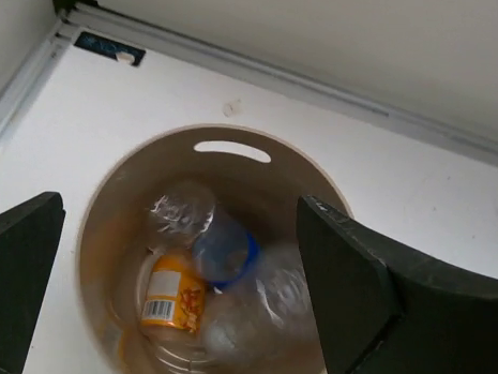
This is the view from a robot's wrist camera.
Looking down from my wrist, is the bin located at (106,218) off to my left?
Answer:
yes
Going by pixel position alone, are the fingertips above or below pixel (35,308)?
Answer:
above
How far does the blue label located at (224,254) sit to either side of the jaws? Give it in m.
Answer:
right: 0.034
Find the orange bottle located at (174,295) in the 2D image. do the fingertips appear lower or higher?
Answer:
higher
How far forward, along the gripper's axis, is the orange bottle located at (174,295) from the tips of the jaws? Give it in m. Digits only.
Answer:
0.061
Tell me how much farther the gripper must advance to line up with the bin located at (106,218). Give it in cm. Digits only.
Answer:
8.0
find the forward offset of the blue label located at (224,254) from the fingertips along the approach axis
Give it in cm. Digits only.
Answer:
9.2
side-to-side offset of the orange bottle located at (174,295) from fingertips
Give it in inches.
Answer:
left: 0.4
